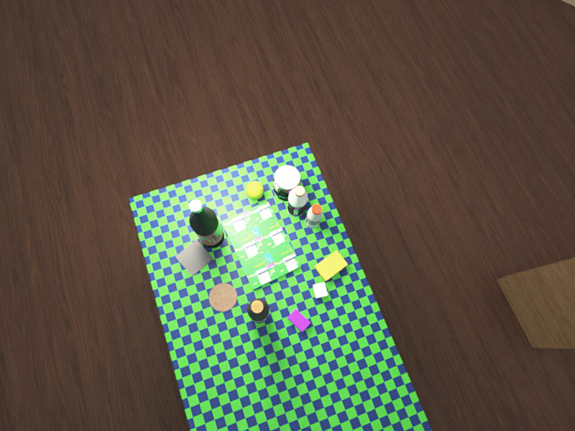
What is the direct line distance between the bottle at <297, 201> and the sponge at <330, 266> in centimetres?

23.0

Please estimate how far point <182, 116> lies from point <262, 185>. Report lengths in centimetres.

139.2

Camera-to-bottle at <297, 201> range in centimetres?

113.6

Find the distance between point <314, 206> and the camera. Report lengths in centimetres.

112.8

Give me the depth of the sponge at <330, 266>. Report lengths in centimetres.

118.2

